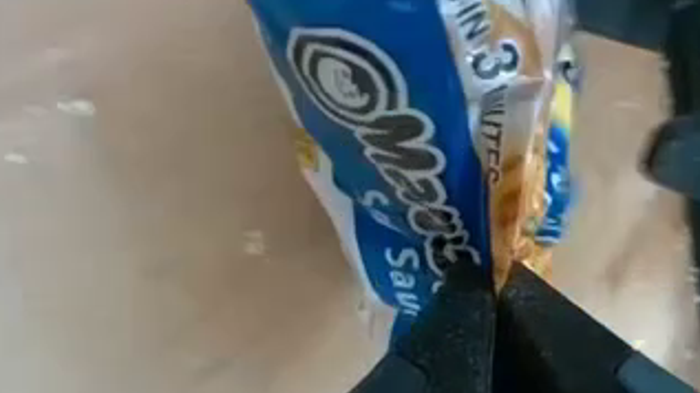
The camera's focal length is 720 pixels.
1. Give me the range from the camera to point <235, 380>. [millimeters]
165 mm
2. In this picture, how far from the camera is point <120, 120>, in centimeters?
14.5 cm
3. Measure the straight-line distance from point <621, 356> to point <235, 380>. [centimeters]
11.0 cm
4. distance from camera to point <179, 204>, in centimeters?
15.6 cm
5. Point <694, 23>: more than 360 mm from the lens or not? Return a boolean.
False
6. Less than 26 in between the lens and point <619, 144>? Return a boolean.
True
